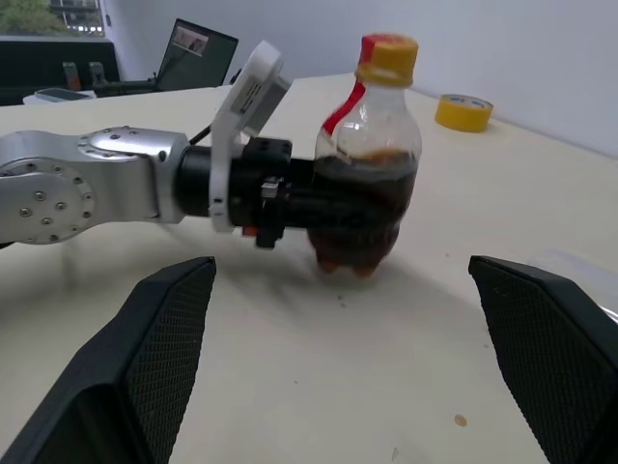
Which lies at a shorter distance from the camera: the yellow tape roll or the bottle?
the bottle

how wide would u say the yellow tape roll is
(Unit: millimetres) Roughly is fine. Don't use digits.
eighty-one millimetres

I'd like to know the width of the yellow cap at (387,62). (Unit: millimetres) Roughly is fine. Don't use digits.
thirty millimetres

